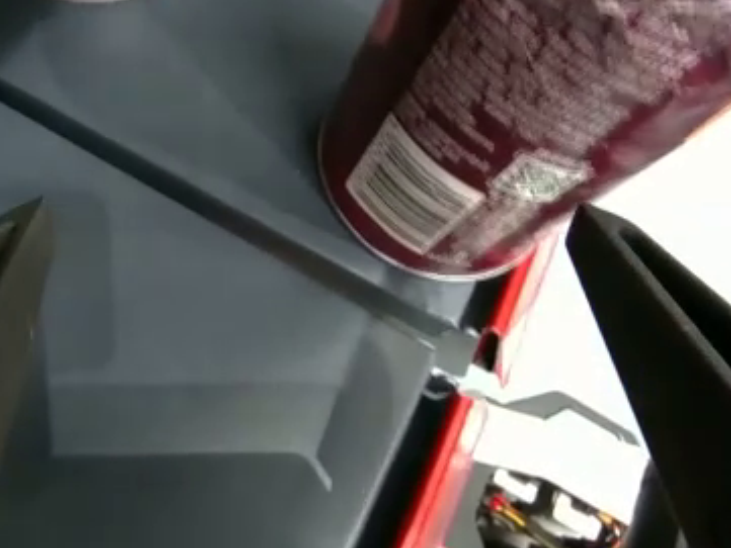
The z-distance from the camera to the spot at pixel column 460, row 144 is 4.9 inches.
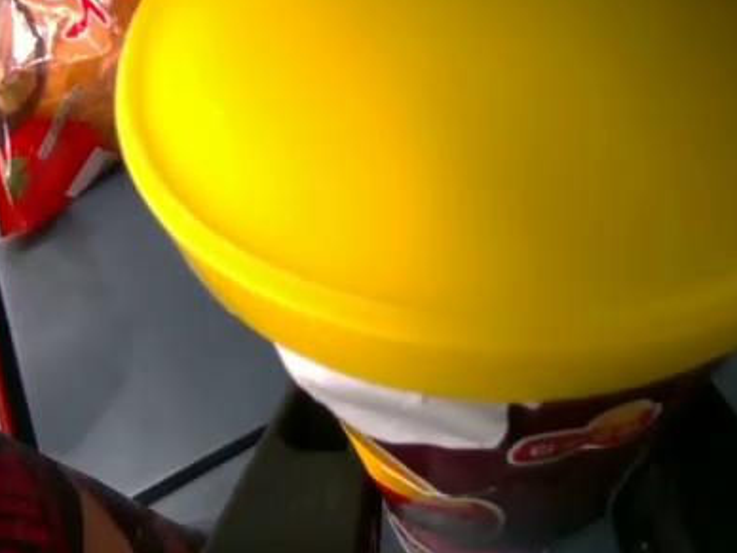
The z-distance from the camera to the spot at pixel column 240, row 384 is 11.1 inches.
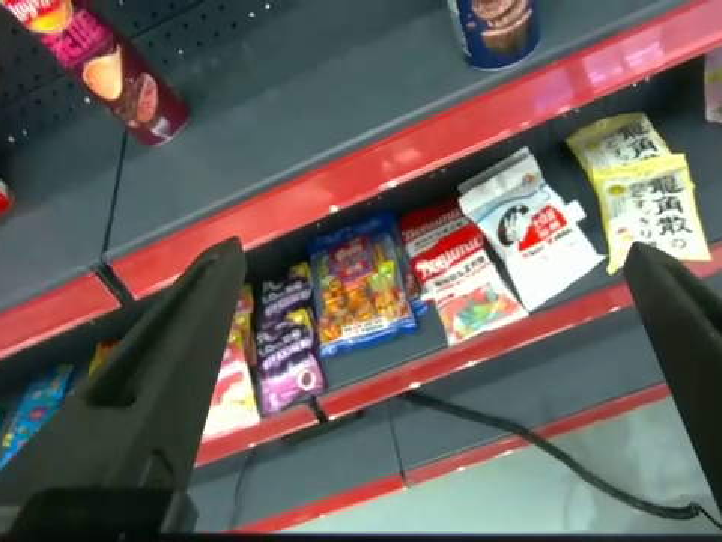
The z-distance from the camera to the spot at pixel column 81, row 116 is 27.1 inches.
